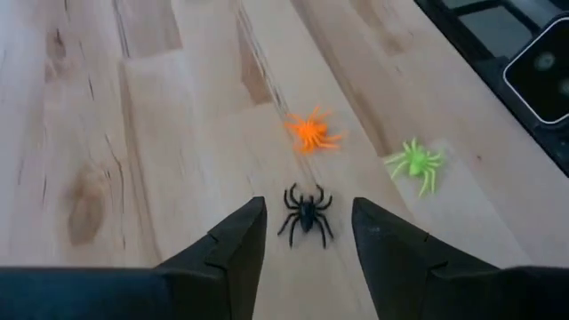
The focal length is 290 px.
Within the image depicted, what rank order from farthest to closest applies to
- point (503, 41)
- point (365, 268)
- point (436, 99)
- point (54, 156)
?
point (503, 41) → point (436, 99) → point (54, 156) → point (365, 268)

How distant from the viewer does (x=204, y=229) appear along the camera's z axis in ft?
0.46

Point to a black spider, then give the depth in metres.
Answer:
[305,215], 0.145 metres

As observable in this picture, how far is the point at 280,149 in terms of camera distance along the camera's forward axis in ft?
0.54

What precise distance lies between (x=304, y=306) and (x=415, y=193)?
0.08 meters

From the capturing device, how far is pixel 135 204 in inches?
5.74

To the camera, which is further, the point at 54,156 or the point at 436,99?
the point at 436,99

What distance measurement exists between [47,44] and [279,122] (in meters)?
0.17

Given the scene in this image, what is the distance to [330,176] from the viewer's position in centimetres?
15.7

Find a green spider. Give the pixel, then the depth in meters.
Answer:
[415,162], 0.162 meters

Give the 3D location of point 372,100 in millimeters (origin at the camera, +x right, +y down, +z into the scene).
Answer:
(55, -40, 183)

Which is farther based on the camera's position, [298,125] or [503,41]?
[503,41]

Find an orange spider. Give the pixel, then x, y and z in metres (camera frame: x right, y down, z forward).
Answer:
[311,133], at (0.015, -0.016, 0.167)

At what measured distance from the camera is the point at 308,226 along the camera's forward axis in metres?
0.14

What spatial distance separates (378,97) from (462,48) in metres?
0.09

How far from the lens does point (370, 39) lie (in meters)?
0.21

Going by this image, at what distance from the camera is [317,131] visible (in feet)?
0.55

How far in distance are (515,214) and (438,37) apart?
0.446 feet

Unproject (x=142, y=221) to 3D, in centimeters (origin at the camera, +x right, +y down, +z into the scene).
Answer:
(-7.1, 2.9, 14.2)

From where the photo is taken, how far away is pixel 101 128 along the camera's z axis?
16.6cm
